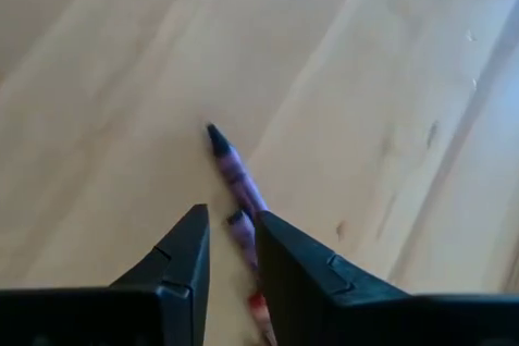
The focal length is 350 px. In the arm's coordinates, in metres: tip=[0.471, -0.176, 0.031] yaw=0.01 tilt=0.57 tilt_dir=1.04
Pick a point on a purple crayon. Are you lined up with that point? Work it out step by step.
Purple crayon: at (234, 172)
Spot straight below the gripper: (208, 218)
Offset right in the image ≈ 0.010 m
Offset up in the image ≈ 0.018 m
Image right, in the arm's axes = (cos(yaw), sin(yaw)) = (cos(0.01), sin(0.01)) = (1.000, 0.010)
Image up, in the arm's axes = (-sin(yaw), cos(yaw)) = (-0.010, 1.000)
Move = offset right × image right + offset up × image up = 0.010 × (1.000, 0.010) + 0.018 × (-0.010, 1.000) = (0.010, 0.018) m
New position = tip + move = (0.471, -0.176) + (0.010, 0.018) = (0.481, -0.158) m
Distance to move = √(0.010² + 0.018²) = 0.021 m
Lined up (within 0.02 m)? 0.021 ≥ 0.02, so no
